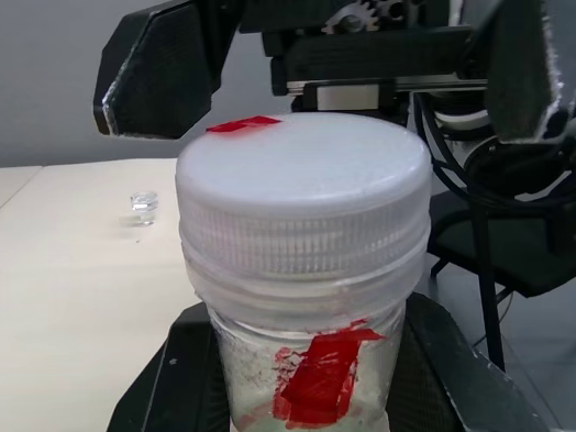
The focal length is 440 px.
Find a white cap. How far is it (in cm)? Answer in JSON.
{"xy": [311, 200], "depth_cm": 5.3}
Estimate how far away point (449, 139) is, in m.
0.26
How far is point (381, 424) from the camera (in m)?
0.08
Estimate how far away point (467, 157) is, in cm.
27.3
